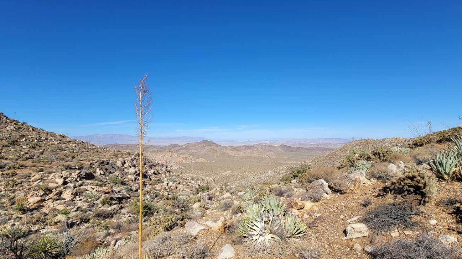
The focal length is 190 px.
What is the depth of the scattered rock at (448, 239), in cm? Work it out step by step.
Opposite edges: (438, 239), (456, 239)
True size ≈ 31.5 cm
Apparent size = 456 - 438 = 18 px
Distance = focal length × true size / apparent size = 190 × 31.5 / 18 = 332.5 cm
